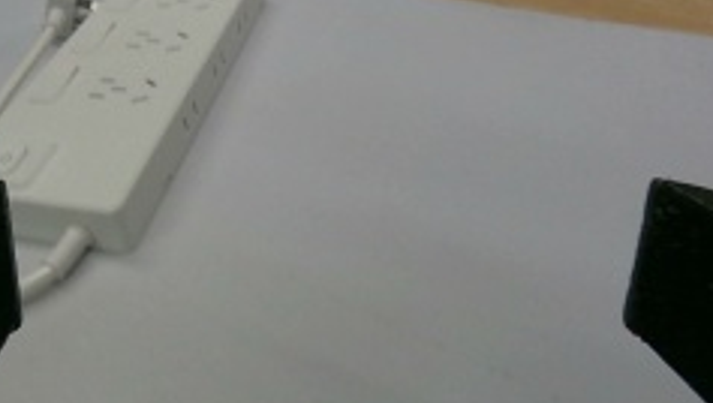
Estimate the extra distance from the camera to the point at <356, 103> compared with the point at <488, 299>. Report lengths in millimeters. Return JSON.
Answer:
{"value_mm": 85}
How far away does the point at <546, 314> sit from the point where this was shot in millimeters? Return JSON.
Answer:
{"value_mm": 240}
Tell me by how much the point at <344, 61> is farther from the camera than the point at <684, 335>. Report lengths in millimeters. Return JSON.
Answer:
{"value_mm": 266}
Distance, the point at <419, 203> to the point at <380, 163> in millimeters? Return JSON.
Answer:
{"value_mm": 29}
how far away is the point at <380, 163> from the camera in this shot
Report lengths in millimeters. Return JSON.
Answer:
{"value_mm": 297}
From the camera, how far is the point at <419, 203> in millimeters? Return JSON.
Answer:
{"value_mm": 280}
